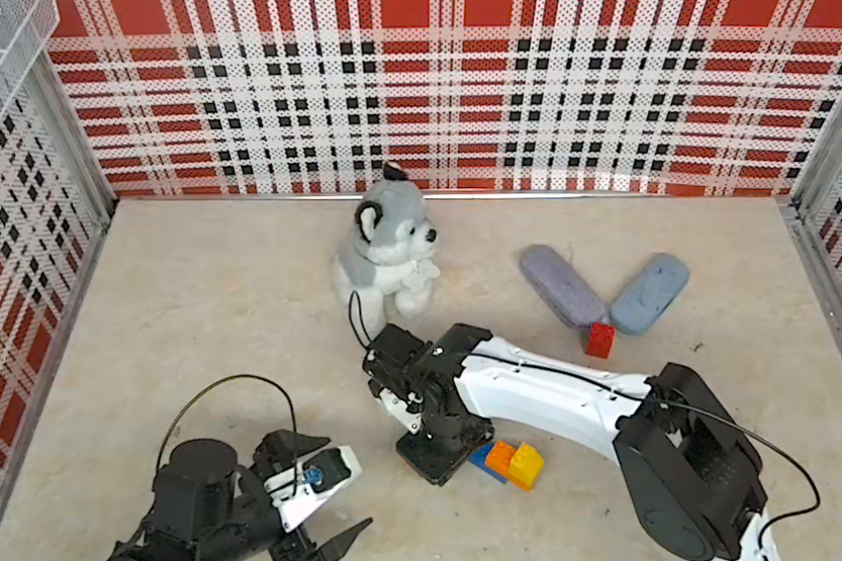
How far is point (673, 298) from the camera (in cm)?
109.1
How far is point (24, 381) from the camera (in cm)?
104.3
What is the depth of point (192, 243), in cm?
119.0
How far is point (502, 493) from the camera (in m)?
0.92
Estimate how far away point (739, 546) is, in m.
0.56
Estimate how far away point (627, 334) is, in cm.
106.2
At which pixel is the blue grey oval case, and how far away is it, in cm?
(661, 278), 109.0 cm
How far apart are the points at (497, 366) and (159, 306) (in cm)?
63.7
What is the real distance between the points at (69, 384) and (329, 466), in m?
0.56
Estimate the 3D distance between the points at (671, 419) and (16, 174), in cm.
91.8
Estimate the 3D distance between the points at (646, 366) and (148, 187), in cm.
86.2
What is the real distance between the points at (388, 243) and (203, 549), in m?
0.43
